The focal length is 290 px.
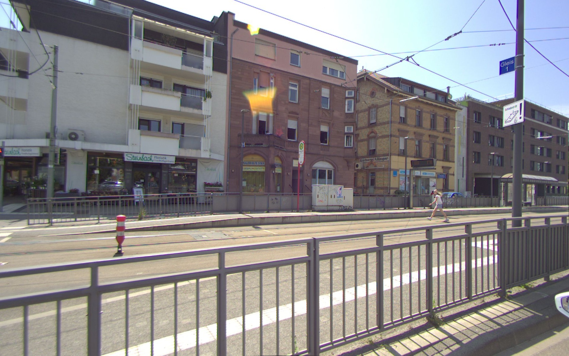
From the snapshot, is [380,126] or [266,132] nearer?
[266,132]

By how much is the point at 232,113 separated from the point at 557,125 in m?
72.9

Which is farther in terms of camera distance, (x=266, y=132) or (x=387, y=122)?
(x=387, y=122)

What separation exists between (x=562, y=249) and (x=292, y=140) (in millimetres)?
22961

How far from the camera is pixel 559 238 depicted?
476cm

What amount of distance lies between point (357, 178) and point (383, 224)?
26283 mm

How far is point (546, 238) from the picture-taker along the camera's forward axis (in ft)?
14.6

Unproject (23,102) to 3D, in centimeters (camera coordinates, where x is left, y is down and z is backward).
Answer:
(1792, -511, -1990)

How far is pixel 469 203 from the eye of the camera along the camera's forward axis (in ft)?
80.9

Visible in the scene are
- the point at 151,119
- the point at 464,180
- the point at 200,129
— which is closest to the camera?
the point at 200,129

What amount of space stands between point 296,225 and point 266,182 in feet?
41.5

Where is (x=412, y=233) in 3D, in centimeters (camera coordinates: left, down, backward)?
(-439, 176, -1015)

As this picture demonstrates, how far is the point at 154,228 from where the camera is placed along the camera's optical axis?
9352 millimetres

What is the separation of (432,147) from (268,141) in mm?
25687

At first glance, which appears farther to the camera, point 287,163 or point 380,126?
point 380,126

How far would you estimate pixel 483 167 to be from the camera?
148 ft

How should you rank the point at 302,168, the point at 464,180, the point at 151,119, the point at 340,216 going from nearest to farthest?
the point at 340,216, the point at 151,119, the point at 302,168, the point at 464,180

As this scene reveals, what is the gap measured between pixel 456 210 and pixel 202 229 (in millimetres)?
17369

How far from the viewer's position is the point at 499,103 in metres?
4.34

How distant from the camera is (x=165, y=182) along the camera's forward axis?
21.1 m

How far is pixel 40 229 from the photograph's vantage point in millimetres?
8444

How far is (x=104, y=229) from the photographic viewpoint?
881cm

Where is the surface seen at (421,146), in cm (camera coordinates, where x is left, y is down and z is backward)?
(-1724, -411, -3724)
